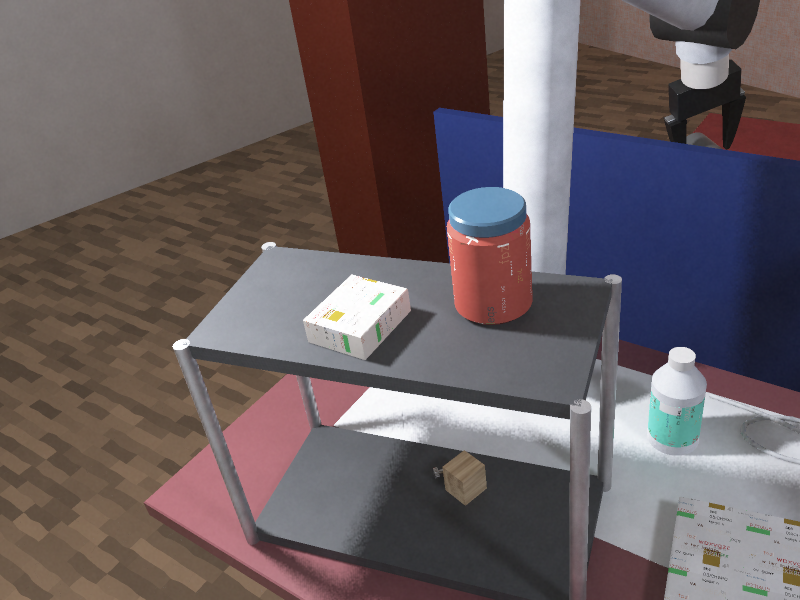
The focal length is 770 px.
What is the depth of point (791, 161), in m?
1.071
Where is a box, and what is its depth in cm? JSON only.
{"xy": [357, 316], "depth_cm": 72.8}
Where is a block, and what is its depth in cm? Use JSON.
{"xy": [464, 477], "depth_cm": 91.5}
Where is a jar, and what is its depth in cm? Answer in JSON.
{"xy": [490, 255], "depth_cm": 68.5}
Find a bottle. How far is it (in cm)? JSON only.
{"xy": [676, 404], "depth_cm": 92.8}
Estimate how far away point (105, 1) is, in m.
3.032
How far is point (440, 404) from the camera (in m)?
1.106
